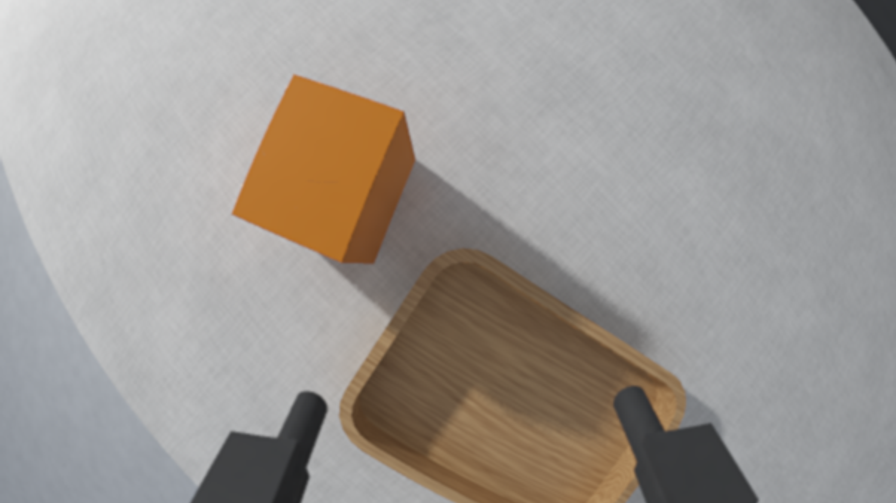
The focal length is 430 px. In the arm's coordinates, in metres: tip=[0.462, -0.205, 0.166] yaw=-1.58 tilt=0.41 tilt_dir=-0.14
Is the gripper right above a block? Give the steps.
Block: at (328, 171)
Going straight down, the gripper lands at: (455, 333)
Offset right in the image ≈ -0.059 m
Offset up in the image ≈ 0.084 m
Image right, in the arm's axes = (cos(yaw), sin(yaw)) = (cos(-1.58), sin(-1.58)) = (-0.009, -1.000)
Image up, in the arm's axes = (-sin(yaw), cos(yaw)) = (1.000, -0.009)
Move = offset right * image right + offset up * image up = -0.059 * (-0.009, -1.000) + 0.084 * (1.000, -0.009) = (0.085, 0.058) m
Target = tip + move = (0.462, -0.205) + (0.085, 0.058) = (0.547, -0.147) m
Length of the move = sqrt(0.085^2 + 0.058^2) = 0.103 m
Lined up (within 0.02 m)? 0.103 >= 0.02, so no
